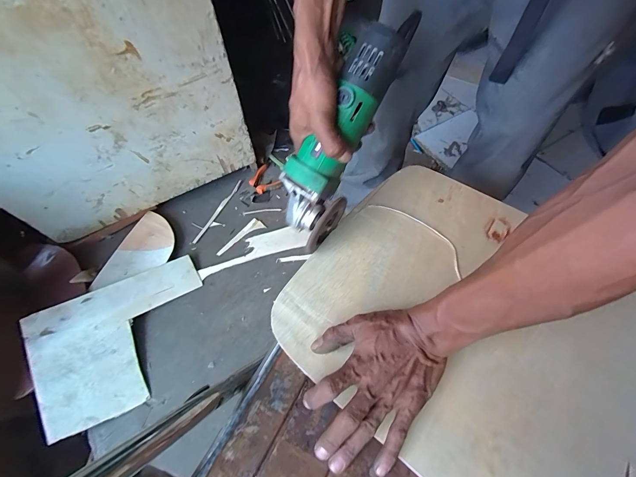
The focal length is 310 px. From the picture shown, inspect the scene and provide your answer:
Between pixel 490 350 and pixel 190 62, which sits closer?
pixel 490 350

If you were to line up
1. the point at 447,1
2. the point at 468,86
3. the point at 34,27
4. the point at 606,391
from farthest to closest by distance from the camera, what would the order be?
the point at 468,86, the point at 34,27, the point at 447,1, the point at 606,391

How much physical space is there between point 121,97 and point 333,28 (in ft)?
1.81

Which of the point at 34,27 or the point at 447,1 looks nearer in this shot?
the point at 447,1

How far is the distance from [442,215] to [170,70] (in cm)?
64.0

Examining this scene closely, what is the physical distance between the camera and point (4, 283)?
77.1 cm

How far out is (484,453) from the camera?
310mm

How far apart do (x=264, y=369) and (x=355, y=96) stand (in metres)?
0.32

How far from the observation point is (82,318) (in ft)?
2.42

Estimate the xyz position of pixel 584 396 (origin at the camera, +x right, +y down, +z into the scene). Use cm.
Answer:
(28.7, 17.1, 33.2)

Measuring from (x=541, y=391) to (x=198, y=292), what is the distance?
2.470 ft

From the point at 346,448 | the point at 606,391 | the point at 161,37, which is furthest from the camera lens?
the point at 161,37

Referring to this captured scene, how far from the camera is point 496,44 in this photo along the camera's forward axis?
46.3cm

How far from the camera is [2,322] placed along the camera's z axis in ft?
2.37

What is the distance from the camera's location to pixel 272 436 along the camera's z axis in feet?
1.04

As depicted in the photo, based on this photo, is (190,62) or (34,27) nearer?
(34,27)

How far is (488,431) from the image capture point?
0.32 m

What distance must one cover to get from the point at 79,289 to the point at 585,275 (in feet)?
3.31

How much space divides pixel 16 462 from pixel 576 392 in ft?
3.44

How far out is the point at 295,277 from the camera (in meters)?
0.40

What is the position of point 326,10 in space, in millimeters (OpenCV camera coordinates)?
(9, -237, 321)

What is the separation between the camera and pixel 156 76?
2.180ft

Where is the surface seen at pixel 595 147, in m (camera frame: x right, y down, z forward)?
(0.925, -0.302, 1.028)
